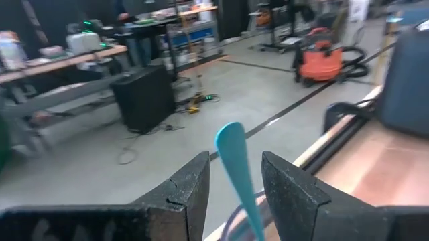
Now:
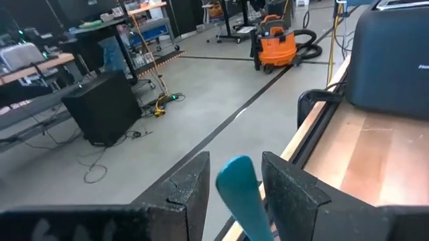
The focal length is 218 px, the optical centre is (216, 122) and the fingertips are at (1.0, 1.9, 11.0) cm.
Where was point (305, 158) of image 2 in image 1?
[319, 165]
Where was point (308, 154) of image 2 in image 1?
[322, 162]
